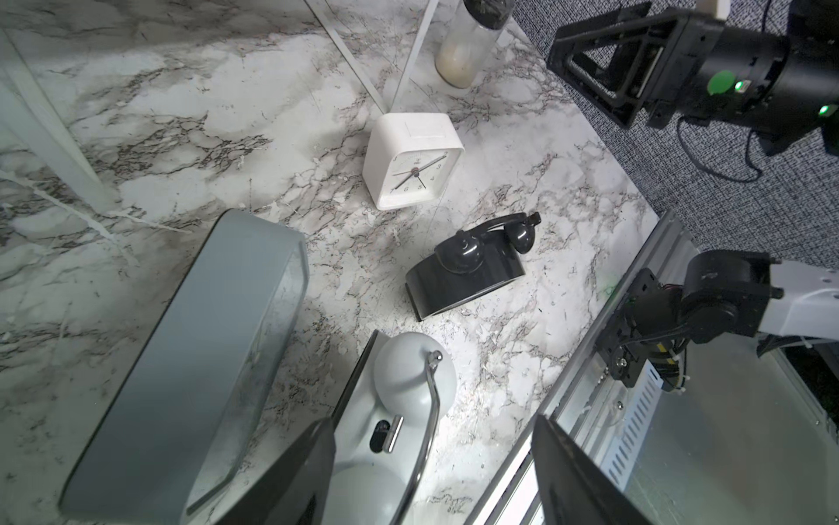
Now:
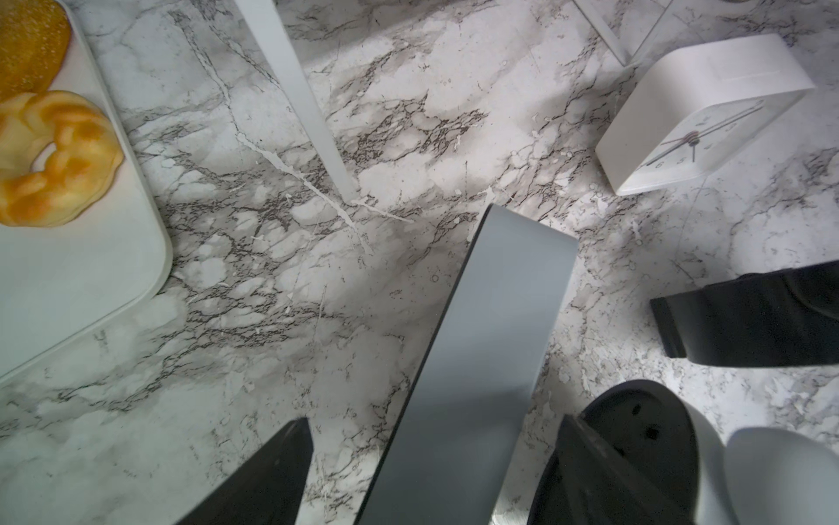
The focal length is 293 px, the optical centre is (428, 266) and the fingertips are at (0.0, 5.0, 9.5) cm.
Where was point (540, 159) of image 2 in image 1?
[321, 180]
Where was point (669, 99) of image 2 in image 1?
[385, 145]
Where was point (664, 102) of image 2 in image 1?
[383, 146]
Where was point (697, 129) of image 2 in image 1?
[416, 166]
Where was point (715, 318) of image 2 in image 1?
[421, 284]
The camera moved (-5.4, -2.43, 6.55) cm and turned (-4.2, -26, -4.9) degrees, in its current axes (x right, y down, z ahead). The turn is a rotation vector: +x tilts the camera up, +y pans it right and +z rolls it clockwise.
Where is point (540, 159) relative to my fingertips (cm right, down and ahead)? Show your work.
In image 1: (321, 180)
Lens distortion: small
With the camera's turn undone = (321, 180) rotated by (4.2, 26, 4.9) degrees = (466, 158)
Parallax in x = 466 - 540 = -74 px
Pixels from centre = 466 - 428 = 38 px
Depth = (focal length · move right - pixels from centre · move ahead) / parallax = (293 · (-5.4) - 38 · 6.55) / (-74) = (-1582.2 - 248.9) / (-74) = -1831.1 / (-74) = 24.7 cm
Right of the camera ≈ 9.4 cm
Down from the camera ≈ -8.5 cm
From the fingertips = (right, down, depth) - fingertips = (9.4, -8.5, 24.7) - (0.0, 5.0, 9.5) = (9.4, -13.5, 15.2) cm
Between the fingers? no
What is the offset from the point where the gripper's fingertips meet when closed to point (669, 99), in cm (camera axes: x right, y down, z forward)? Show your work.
In image 1: (385, 145)
Lens distortion: small
With the camera's turn undone = (385, 145) rotated by (4.2, 26, 4.9) degrees = (535, 115)
Parallax in x = 535 - 669 = -134 px
Pixels from centre = 535 - 428 = 107 px
Depth = (focal length · move right - pixels from centre · move ahead) / parallax = (293 · (-5.4) - 107 · 6.55) / (-134) = (-1582.2 - 700.85) / (-134) = -2283.05 / (-134) = 17.0 cm
Right of the camera ≈ 14.0 cm
Down from the camera ≈ -9.1 cm
From the fingertips = (right, down, depth) - fingertips = (14.0, -9.1, 17.0) - (0.0, 5.0, 9.5) = (14.0, -14.1, 7.5) cm
Between the fingers? no
